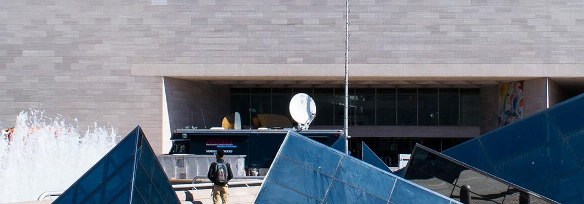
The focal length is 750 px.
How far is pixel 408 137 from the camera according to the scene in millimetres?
46600

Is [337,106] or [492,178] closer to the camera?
[492,178]

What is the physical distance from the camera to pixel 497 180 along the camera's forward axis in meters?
11.9

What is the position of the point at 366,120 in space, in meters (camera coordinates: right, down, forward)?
(4.78, 1.18, 47.38)

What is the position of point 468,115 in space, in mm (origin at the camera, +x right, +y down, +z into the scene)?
(11145, 860, 46524)

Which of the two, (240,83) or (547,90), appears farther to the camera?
(240,83)

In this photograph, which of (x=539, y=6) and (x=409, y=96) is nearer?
(x=539, y=6)

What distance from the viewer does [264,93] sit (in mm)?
47967

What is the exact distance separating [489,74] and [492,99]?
7.53 meters

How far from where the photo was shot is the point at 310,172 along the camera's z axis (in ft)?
35.1

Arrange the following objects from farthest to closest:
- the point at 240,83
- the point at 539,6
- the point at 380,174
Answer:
the point at 240,83 → the point at 539,6 → the point at 380,174

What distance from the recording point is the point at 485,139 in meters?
14.4

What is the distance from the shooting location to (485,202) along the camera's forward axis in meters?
12.5

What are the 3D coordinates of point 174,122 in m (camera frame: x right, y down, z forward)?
(-6.01, 1.05, 39.14)

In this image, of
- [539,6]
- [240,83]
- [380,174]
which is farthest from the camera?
[240,83]

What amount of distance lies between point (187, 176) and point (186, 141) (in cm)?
495

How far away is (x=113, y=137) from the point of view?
3721cm

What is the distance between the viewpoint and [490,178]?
12095mm

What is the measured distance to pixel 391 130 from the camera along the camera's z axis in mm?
46813

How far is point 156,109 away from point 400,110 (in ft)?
54.3

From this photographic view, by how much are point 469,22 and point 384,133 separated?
1200 cm

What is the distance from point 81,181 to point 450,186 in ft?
20.4

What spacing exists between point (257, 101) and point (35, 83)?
14.3 metres
